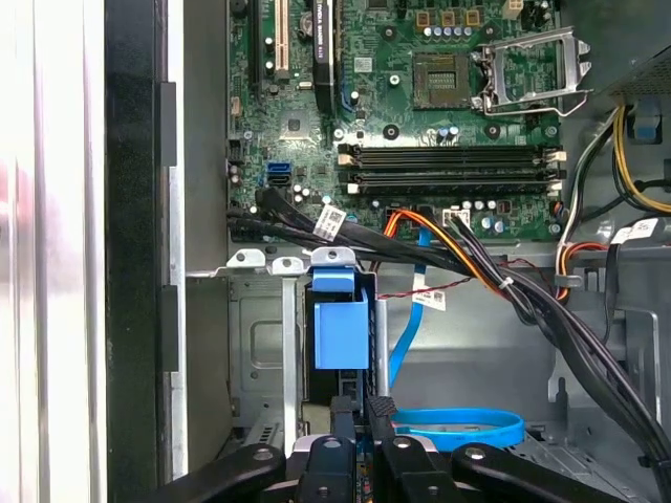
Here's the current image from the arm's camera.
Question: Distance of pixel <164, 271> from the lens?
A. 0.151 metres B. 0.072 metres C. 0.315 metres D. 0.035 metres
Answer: A. 0.151 metres

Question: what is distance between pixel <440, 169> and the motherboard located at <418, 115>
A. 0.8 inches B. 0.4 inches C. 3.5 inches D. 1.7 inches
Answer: D. 1.7 inches

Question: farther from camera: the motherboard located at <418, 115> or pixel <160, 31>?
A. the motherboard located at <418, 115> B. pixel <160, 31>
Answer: A. the motherboard located at <418, 115>

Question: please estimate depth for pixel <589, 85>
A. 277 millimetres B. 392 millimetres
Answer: A. 277 millimetres

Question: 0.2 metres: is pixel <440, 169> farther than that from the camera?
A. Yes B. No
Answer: A. Yes

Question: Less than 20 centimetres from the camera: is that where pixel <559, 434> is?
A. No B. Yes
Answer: A. No

